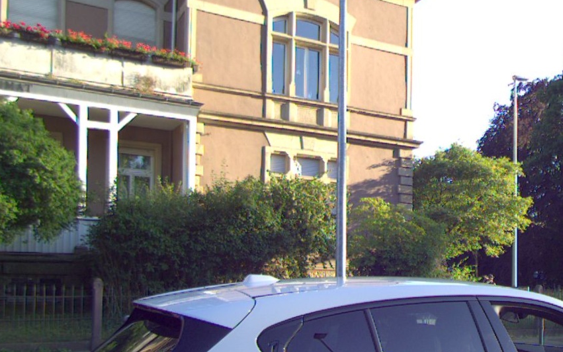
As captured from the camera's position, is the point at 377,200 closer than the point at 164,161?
Yes

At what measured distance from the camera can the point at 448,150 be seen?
22217 mm

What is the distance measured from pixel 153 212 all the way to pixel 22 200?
266 cm

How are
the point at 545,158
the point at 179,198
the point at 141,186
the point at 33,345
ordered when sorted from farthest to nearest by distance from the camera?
the point at 545,158 > the point at 141,186 > the point at 179,198 > the point at 33,345

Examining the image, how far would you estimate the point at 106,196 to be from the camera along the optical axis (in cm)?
1505

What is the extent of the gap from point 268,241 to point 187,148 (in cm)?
416

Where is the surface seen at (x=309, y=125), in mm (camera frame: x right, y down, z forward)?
(913, -1447, 20091)

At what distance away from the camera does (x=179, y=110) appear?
18.3m

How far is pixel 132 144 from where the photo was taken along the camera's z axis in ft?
65.0

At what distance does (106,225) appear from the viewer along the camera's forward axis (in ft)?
46.8

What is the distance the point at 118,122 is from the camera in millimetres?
19569

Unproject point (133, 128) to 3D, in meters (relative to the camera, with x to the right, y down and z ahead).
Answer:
(-4.08, -1.21, 19.72)

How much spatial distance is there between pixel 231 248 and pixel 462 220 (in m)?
8.89

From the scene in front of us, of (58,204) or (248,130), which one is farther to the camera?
(248,130)

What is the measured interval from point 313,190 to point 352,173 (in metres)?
3.77

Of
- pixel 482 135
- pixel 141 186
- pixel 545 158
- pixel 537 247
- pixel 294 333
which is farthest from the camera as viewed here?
pixel 482 135

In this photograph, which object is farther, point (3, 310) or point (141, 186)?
point (141, 186)

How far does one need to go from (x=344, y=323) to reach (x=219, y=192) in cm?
1254

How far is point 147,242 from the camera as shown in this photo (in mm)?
14259

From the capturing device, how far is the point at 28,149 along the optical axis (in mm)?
12794

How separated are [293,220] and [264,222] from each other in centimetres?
90

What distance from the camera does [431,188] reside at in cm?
2153

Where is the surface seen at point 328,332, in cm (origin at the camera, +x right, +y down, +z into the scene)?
(19, 60, 257)
